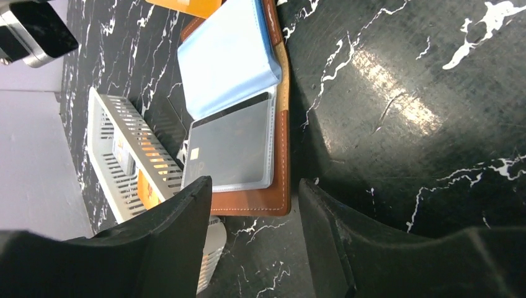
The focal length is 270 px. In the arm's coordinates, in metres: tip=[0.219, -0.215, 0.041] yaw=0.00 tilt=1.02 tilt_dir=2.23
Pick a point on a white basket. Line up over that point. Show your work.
White basket: at (114, 115)
Where the gripper would land: (257, 182)
Error right in the picture: about -0.208 m
Error up in the picture: about 0.038 m
Picture right, in the arm's axes = (cos(yaw), sin(yaw)) = (cos(0.00), sin(0.00)) = (1.000, 0.000)
Picture up, in the arm's axes = (-sin(yaw), cos(yaw)) = (0.000, 1.000)
Move = error right * picture right + error up * picture up = -0.208 * (1.000, 0.000) + 0.038 * (0.000, 1.000) = (-0.208, 0.038) m
Goal = tip + move = (0.219, -0.215) + (-0.208, 0.038) = (0.011, -0.177) m
Distance to move = sqrt((-0.208)^2 + 0.038^2) = 0.211 m
Lined up before the move (within 0.02 m)? 0.211 >= 0.02, so no
